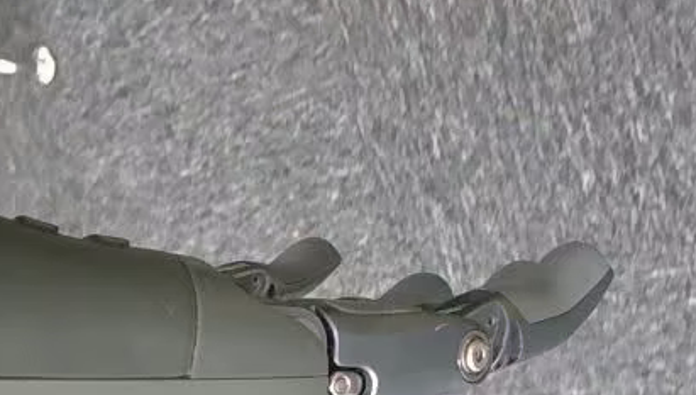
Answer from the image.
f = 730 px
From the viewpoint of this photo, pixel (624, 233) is 25.1 inches away.
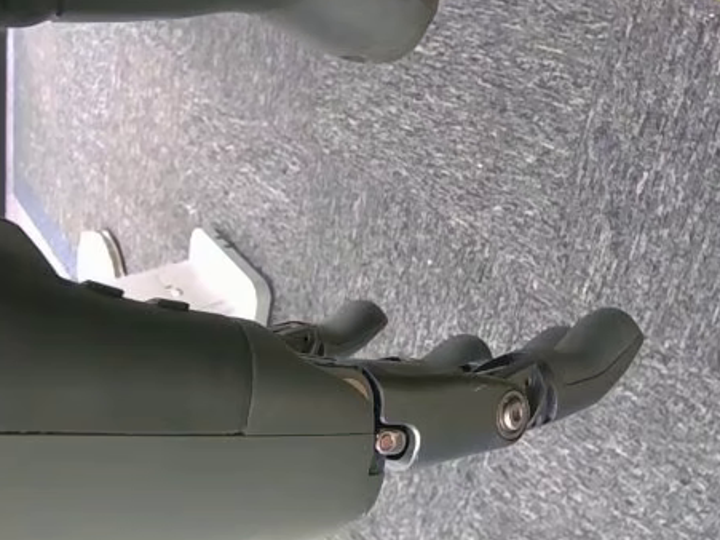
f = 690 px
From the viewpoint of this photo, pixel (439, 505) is 37.4 inches away.
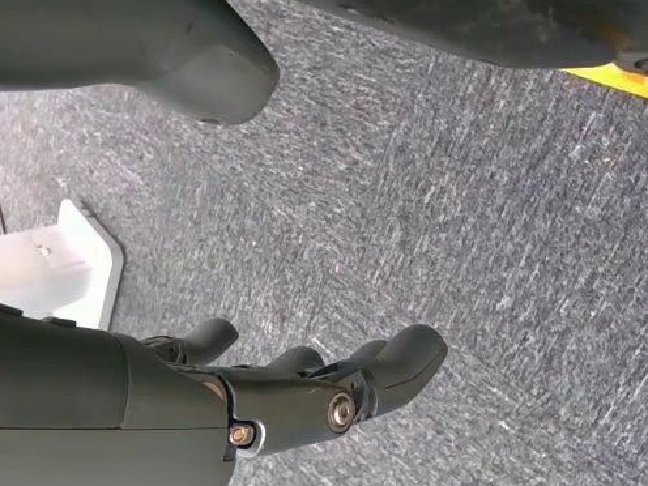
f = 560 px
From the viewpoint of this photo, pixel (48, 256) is 48.7 inches away.
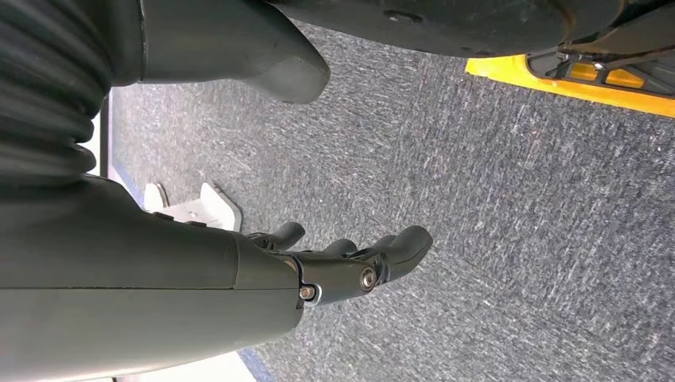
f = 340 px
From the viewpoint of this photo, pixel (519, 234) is 22.3 inches away.
